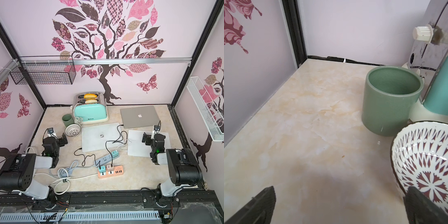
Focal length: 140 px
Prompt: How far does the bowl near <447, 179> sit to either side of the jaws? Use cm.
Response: 12.6 cm to the right

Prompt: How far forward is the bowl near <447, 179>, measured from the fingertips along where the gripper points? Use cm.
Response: 4.8 cm

